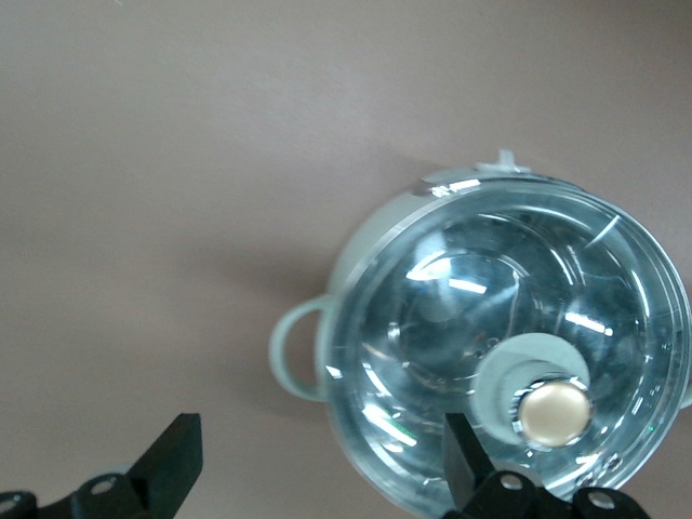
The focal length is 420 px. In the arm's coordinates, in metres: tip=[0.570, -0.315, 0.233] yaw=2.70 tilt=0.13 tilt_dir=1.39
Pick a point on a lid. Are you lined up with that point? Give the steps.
Lid: pixel (546, 381)
Spot straight below the gripper: (327, 328)
Gap right in the picture ≈ 0.113 m
Gap up in the picture ≈ -0.011 m
Picture right, in the arm's axes = (cos(yaw), sin(yaw)) = (cos(2.70), sin(2.70)) = (-0.904, 0.427)
Picture up, in the arm's axes = (-sin(yaw), cos(yaw)) = (-0.427, -0.904)
Move = gap right × picture right + gap up × picture up = 0.113 × (-0.904, 0.427) + (-0.011) × (-0.427, -0.904) = (-0.097, 0.058) m
New position = tip + move = (0.570, -0.315) + (-0.097, 0.058) = (0.473, -0.257) m
Length of the move = √((-0.097)² + 0.058²) = 0.113 m
Lined up (within 0.02 m)? 0.113 ≥ 0.02, so no
